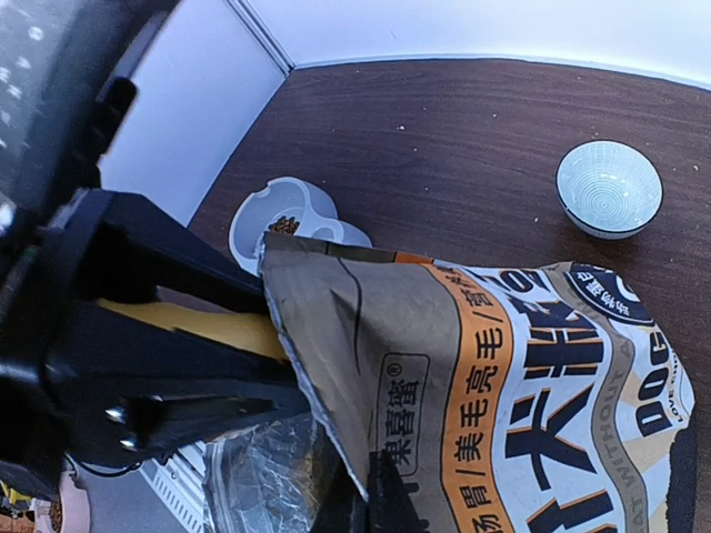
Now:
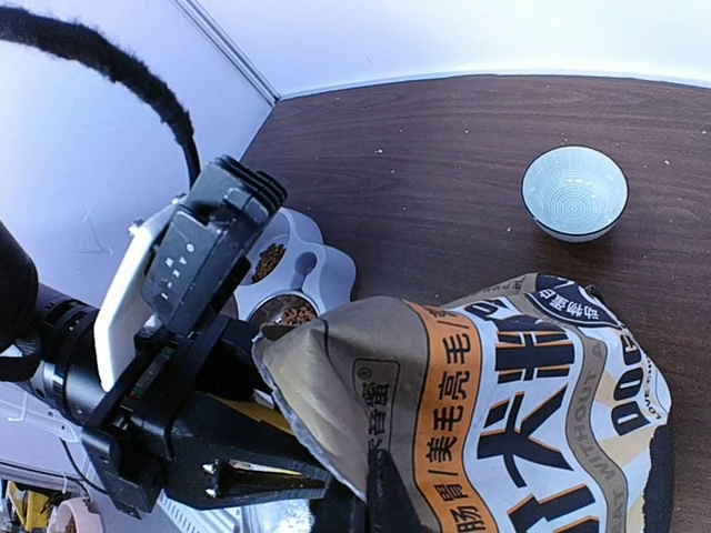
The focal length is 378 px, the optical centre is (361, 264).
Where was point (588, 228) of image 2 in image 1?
[618, 225]
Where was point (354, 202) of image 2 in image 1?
[373, 179]
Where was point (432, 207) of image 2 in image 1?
[456, 189]
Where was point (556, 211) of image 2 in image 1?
[586, 205]
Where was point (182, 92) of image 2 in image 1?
[195, 54]
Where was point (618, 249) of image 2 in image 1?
[644, 250]
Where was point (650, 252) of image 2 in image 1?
[676, 256]
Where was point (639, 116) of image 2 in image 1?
[669, 118]
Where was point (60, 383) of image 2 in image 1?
moved
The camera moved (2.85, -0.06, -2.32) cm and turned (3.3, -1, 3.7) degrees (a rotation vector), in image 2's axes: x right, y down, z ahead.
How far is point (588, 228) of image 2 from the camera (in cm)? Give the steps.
Match in image 1: (618, 225)
Lens distortion: too large to triangulate
Depth by eye ~ 33.6 cm
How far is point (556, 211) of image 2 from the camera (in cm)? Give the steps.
Match in image 1: (586, 205)
Lens distortion: too large to triangulate
Depth by eye ~ 36.1 cm
